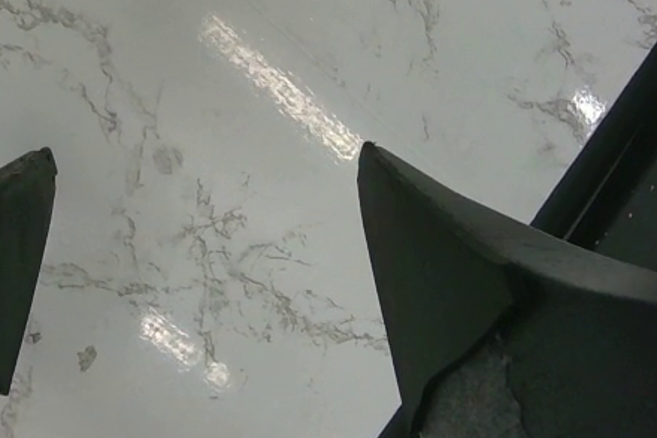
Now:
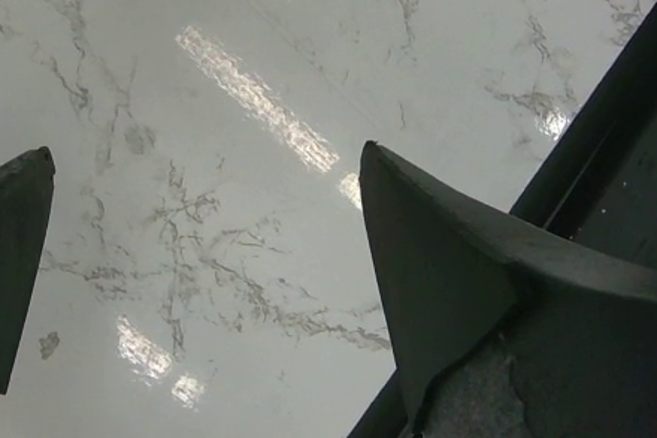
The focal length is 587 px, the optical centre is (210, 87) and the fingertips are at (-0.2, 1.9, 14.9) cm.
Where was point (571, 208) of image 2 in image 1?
[596, 213]
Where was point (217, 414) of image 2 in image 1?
[249, 421]
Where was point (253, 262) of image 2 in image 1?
[280, 275]
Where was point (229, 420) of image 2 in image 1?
[260, 426]
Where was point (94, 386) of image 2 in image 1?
[130, 396]
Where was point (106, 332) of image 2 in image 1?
[140, 345]
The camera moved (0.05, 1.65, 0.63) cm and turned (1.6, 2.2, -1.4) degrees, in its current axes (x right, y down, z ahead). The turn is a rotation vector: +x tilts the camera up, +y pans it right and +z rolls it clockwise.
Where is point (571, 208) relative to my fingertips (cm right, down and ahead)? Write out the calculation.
In image 1: (596, 213)
Lens distortion: small
Without the rotation = (596, 213) rotated by (-1.6, -2.2, 1.4) degrees = (564, 236)
Disparity in y = 236 - 208 = 28 px
Pixels from centre = 236 - 87 = 149 px
Depth = (focal length * move down - pixels from centre * move ahead) / disparity = (587 * 1.65 - 149 * 0.63) / 28 = (968.55 - 93.87) / 28 = 874.68 / 28 = 31.2 cm
Right of the camera: about 19.4 cm
Down from the camera: about 6.5 cm
Offset = (right, down, depth) - fingertips = (19.4, 6.5, 31.2) - (-0.2, 1.9, 14.9) = (19.6, 4.6, 16.3) cm
Would the fingertips close on that exact spot? no
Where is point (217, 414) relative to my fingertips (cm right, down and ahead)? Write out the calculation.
In image 1: (249, 421)
Lens distortion: small
Without the rotation = (249, 421) rotated by (-1.6, -2.2, 1.4) degrees = (218, 443)
Disparity in y = 443 - 414 = 29 px
Pixels from centre = 443 - 87 = 356 px
Depth = (focal length * move down - pixels from centre * move ahead) / disparity = (587 * 1.65 - 356 * 0.63) / 29 = (968.55 - 224.28) / 29 = 744.27 / 29 = 25.7 cm
Right of the camera: about 0.3 cm
Down from the camera: about 14.5 cm
Offset = (right, down, depth) - fingertips = (0.3, 14.5, 25.7) - (-0.2, 1.9, 14.9) = (0.5, 12.6, 10.8) cm
Would the fingertips close on that exact spot? no
